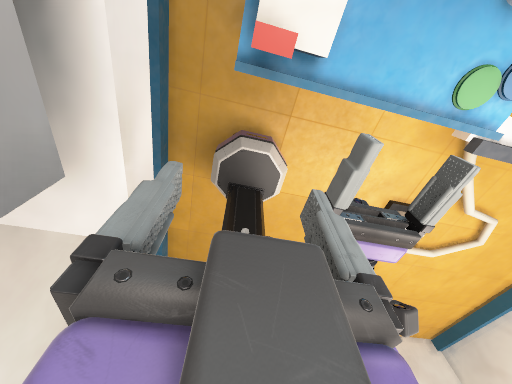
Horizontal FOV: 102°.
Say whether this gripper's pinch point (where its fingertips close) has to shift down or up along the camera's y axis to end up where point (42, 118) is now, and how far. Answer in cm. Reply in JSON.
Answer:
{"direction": "up", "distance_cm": 2.9}

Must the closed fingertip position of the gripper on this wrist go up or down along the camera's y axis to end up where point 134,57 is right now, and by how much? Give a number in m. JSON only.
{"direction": "up", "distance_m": 0.088}

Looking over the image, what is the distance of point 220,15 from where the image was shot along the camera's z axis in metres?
1.102

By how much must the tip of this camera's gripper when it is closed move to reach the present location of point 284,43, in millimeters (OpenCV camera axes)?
(60, -277, 230)

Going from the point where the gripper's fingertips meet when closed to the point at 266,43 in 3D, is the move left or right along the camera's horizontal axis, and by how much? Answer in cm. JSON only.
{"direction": "right", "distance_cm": 2.7}

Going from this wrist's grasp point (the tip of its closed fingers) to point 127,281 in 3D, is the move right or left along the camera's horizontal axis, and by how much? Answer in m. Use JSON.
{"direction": "left", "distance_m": 0.030}

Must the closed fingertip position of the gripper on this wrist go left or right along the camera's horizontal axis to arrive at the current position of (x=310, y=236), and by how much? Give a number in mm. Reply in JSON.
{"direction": "right", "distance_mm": 45}

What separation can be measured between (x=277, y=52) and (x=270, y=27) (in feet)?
0.132

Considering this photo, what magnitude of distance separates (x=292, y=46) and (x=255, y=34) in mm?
72

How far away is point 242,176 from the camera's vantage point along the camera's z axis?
1.351m

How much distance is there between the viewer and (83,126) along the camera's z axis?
13.4 centimetres

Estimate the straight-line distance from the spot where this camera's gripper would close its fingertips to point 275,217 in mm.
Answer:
1737

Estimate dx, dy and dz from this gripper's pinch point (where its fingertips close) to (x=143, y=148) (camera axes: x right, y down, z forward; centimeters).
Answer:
(-8.8, -3.7, 1.8)

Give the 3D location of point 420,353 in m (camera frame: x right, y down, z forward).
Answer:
(2.428, 2.384, 3.067)

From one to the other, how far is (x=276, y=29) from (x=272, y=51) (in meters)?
0.034

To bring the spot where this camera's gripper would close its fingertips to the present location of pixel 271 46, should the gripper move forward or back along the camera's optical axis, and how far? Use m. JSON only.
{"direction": "forward", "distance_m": 0.232}

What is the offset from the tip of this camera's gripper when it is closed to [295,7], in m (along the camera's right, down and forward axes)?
(0.082, -0.349, 0.235)

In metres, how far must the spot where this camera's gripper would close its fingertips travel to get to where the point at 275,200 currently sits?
1.620

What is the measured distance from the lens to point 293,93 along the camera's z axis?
1.314 m

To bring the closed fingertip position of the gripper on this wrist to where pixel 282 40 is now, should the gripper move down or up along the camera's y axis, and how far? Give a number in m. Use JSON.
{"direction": "up", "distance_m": 0.281}
